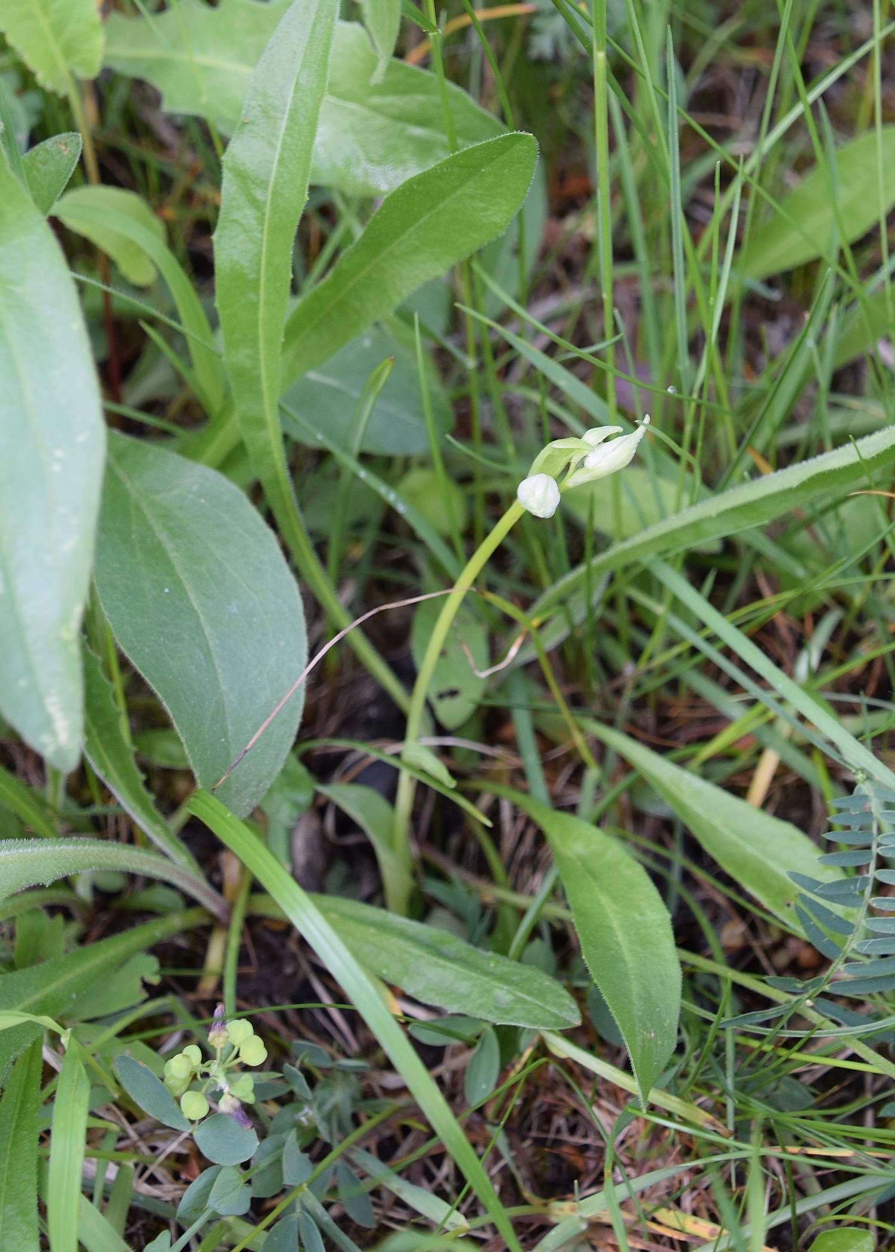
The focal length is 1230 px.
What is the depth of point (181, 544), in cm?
29.4
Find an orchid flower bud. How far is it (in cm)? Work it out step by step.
Position in the image: (607, 455)
Edge pixels: (563, 486), (649, 422)
Size in pixels = √((649 − 563)² + (486 − 422)²) = 107 px
Actual size ≈ 2.1 cm
Distance = focal length × actual size ÷ size in pixels = 1230 × 2.1 ÷ 107 = 24.1 cm
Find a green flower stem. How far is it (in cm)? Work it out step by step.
Position in the image: (429, 670)
Edge pixels: (400, 863), (515, 500)
Size in pixels = √((515 − 400)² + (863 − 500)²) = 381 px
Actual size ≈ 9.0 cm
Distance = focal length × actual size ÷ size in pixels = 1230 × 9.0 ÷ 381 = 29.1 cm
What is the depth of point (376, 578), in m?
0.39
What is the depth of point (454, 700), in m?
0.34
